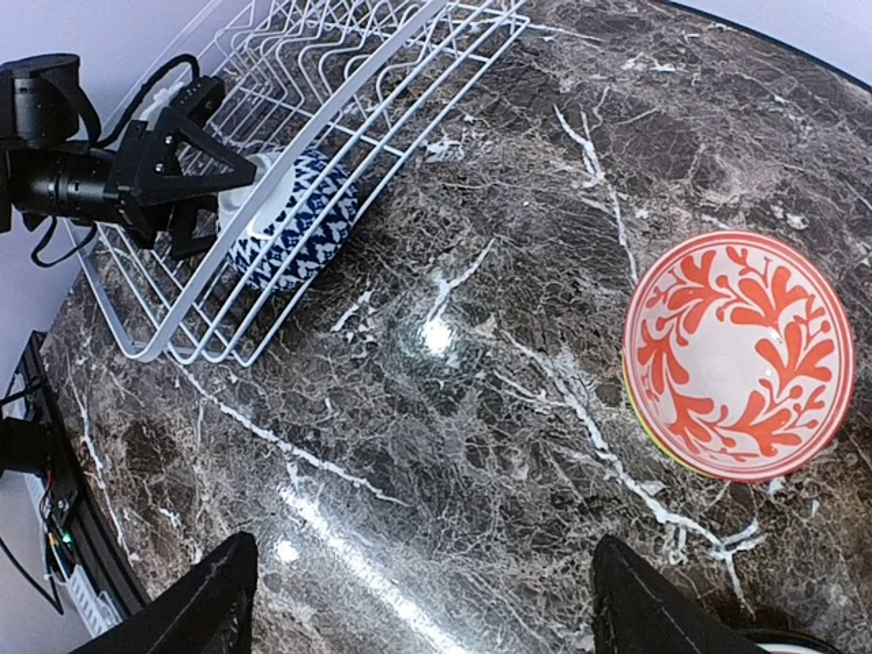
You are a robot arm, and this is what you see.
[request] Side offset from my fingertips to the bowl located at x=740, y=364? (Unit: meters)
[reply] right: 0.164 meters
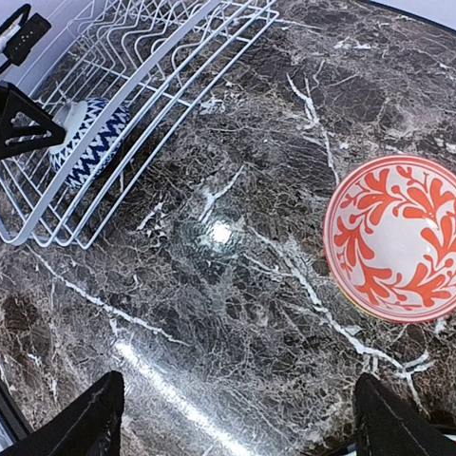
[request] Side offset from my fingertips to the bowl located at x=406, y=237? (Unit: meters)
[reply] right: 0.129 meters
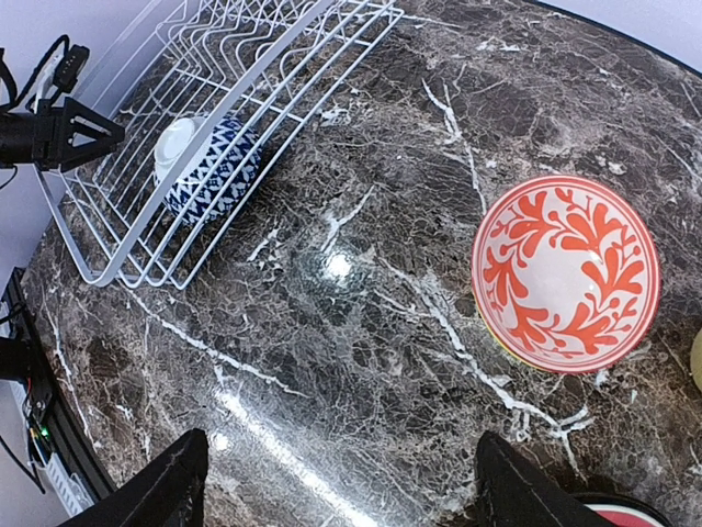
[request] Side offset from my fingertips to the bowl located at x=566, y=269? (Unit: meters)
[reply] right: 0.148 meters
